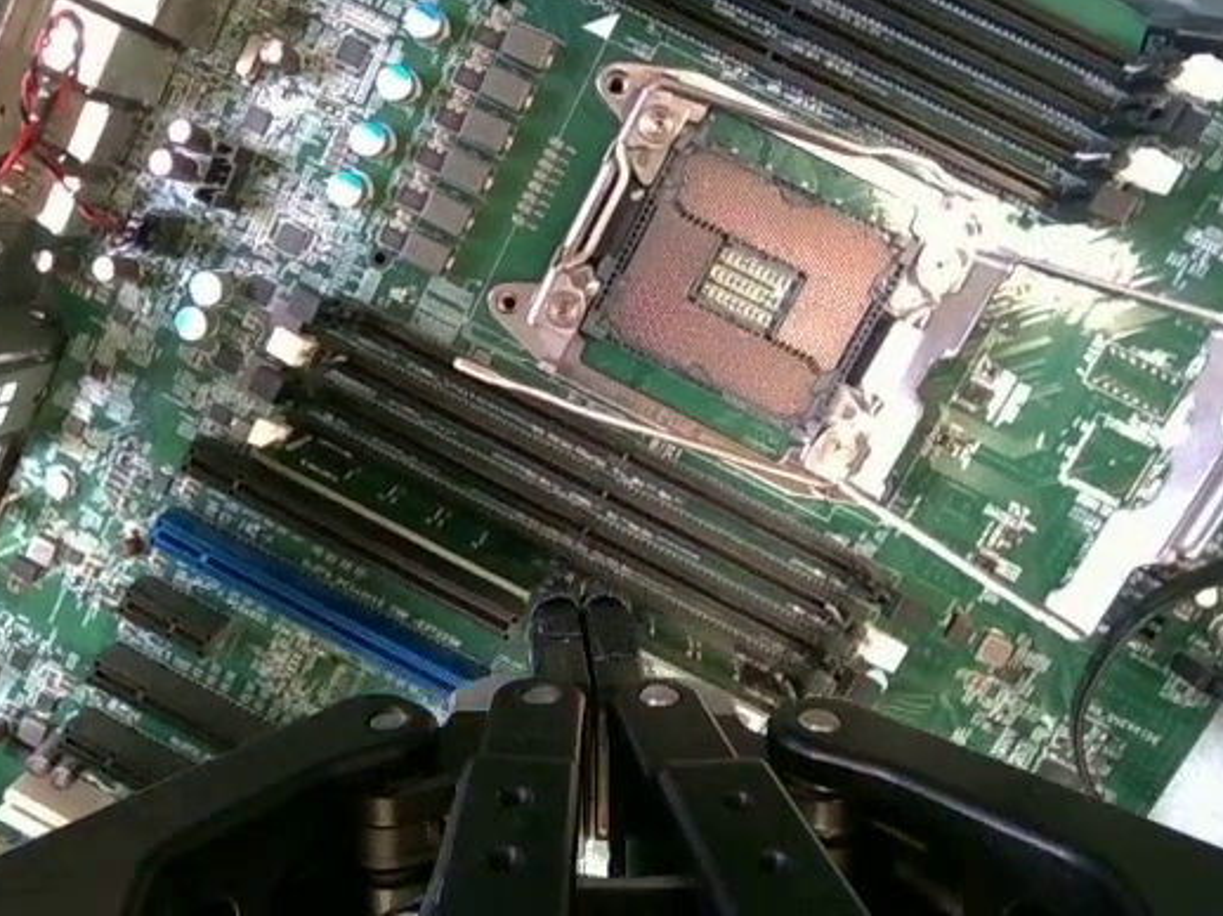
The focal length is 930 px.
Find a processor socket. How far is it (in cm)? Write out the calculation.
Location: (737, 289)
Edges: (626, 229), (864, 339)
Size in the image = √((864 − 626)² + (339 − 229)²) = 262 px
Real size ≈ 5.9 cm
Distance = focal length × real size ÷ size in the image = 930 × 5.9 ÷ 262 = 20.9 cm
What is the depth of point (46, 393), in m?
0.236
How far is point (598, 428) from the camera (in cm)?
21.8
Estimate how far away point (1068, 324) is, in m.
0.207
